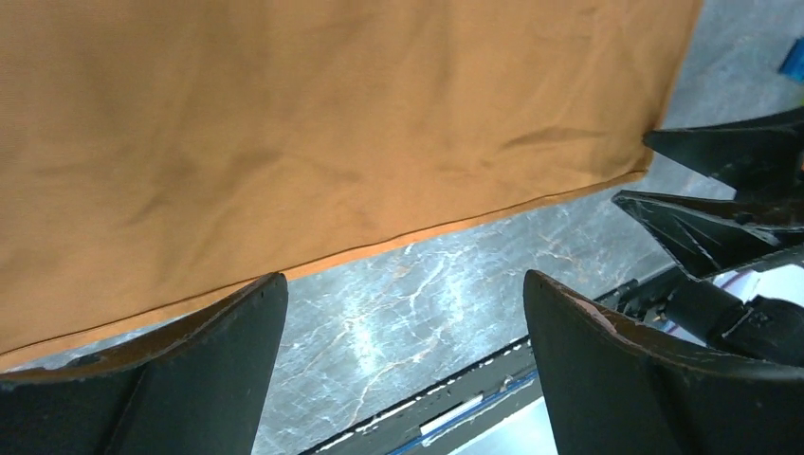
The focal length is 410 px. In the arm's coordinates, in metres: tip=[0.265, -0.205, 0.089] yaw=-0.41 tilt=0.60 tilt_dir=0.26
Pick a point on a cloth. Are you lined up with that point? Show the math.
Cloth: pixel (246, 137)
Going straight down, the gripper lands at: (330, 196)
Error right in the image ≈ -0.034 m
Error up in the image ≈ 0.036 m
Image right, in the arm's axes = (cos(yaw), sin(yaw)) = (cos(-0.41), sin(-0.41)) = (0.917, -0.399)
Image up, in the arm's axes = (-sin(yaw), cos(yaw)) = (0.399, 0.917)
Move = error right × image right + error up × image up = -0.034 × (0.917, -0.399) + 0.036 × (0.399, 0.917) = (-0.017, 0.047) m
Goal = tip + move = (0.265, -0.205) + (-0.017, 0.047) = (0.248, -0.158) m
Distance to move = √((-0.017)² + 0.047²) = 0.050 m
Lined up (within 0.02 m)? 0.050 ≥ 0.02, so no
